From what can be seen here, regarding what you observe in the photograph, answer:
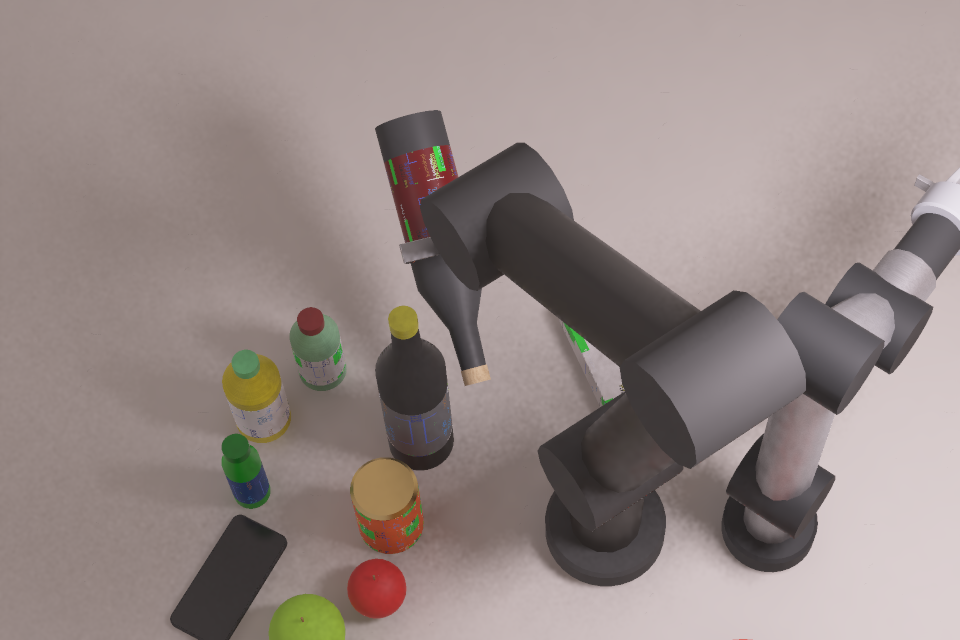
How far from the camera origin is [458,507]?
2.043m

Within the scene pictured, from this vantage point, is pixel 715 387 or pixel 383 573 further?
pixel 383 573

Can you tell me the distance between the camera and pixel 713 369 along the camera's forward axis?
1.404 m

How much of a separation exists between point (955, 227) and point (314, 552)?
30.93 inches

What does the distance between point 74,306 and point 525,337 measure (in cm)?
55.1

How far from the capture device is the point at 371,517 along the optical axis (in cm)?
192.6

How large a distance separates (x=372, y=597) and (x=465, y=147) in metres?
0.626

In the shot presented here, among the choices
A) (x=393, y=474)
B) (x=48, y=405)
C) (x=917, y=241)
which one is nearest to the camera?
(x=917, y=241)

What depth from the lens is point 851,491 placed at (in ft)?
6.679

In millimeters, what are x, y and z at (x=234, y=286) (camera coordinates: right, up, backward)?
(-300, 41, -2189)

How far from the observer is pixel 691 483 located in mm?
2047

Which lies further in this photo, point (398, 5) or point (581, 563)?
point (398, 5)

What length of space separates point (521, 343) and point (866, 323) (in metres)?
0.559

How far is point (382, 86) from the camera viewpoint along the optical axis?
2322 millimetres

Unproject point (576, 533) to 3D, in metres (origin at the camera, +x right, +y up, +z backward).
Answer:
(0.106, -0.235, -1.975)

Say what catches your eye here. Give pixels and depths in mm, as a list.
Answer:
- phone (229,580): 2002 mm

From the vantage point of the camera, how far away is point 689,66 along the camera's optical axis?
7.613 feet

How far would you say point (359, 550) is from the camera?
2.022 m
